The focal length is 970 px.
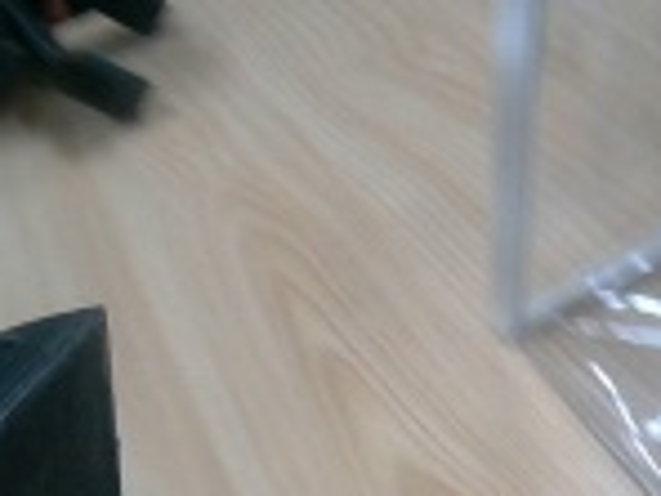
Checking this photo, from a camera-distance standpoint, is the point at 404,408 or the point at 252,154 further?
the point at 252,154

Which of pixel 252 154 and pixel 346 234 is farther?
pixel 252 154

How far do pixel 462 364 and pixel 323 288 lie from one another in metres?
0.07

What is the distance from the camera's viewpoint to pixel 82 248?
0.41m

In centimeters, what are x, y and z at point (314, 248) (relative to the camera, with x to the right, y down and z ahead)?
(-0.5, 0.1, 37.4)

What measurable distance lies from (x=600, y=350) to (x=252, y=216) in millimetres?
162

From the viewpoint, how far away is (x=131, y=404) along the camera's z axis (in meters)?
0.33

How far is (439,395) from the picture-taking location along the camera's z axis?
29.8cm

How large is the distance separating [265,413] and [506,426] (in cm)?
7.8

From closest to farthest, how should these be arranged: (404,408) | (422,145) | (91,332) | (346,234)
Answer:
(91,332) → (404,408) → (346,234) → (422,145)

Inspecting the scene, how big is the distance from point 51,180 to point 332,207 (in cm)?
15.1

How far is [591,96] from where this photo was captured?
411 mm

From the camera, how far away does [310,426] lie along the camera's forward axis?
0.30m

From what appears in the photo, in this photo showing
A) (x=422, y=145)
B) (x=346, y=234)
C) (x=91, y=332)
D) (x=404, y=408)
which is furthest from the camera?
(x=422, y=145)

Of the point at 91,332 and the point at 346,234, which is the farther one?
the point at 346,234

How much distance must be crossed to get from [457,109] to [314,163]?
0.07m

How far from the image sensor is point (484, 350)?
12.14 inches

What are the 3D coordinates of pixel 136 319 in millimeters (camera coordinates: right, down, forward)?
(-71, 27, 367)

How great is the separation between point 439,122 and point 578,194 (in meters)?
0.09

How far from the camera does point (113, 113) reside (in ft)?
1.58

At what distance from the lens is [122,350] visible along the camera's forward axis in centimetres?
35.5

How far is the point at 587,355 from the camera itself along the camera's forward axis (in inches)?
11.61

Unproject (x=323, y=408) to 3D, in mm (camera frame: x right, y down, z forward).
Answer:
(-2, 51, 306)
